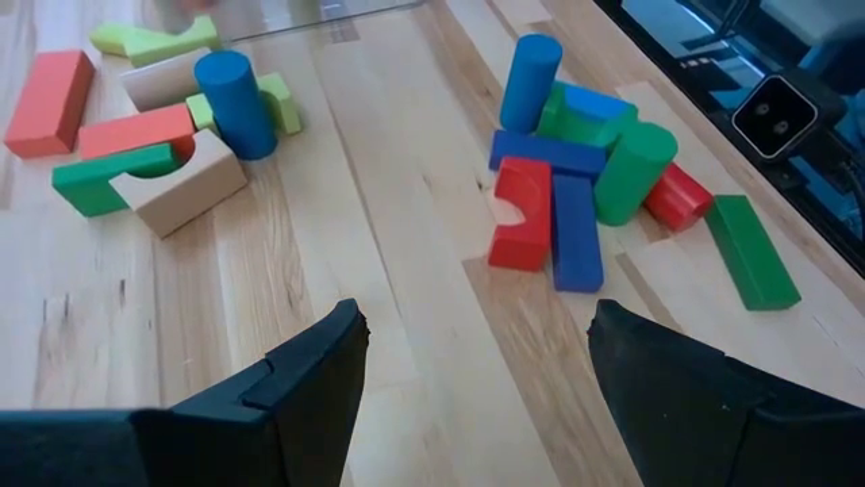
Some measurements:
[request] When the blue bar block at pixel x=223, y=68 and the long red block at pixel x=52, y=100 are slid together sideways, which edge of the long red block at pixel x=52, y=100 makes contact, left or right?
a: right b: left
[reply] a
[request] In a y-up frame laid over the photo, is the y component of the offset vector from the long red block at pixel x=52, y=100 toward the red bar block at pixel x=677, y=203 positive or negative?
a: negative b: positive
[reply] a
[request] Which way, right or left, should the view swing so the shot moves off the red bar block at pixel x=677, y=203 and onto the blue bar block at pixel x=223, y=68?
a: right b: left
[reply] b
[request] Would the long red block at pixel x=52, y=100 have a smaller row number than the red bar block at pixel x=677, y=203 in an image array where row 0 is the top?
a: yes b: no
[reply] a
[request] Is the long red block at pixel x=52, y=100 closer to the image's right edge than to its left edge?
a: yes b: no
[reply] b
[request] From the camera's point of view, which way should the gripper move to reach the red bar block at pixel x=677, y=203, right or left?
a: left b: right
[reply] b
